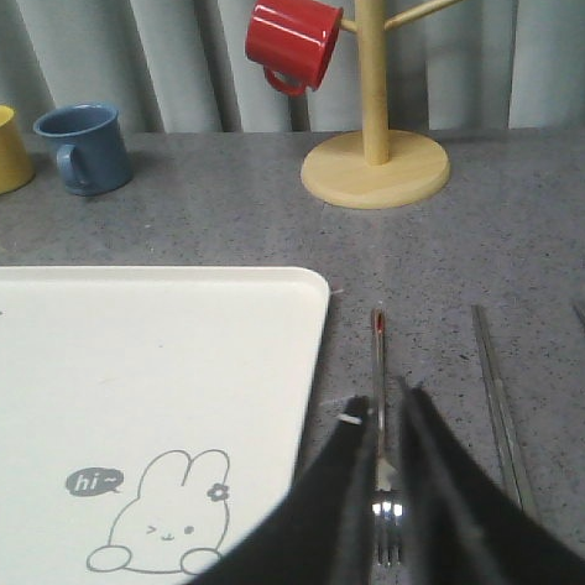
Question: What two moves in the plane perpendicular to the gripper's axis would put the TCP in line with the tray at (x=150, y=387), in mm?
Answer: Move 150 mm left and 134 mm down.

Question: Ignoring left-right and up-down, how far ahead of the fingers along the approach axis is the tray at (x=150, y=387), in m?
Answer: The tray at (x=150, y=387): 0.242 m.

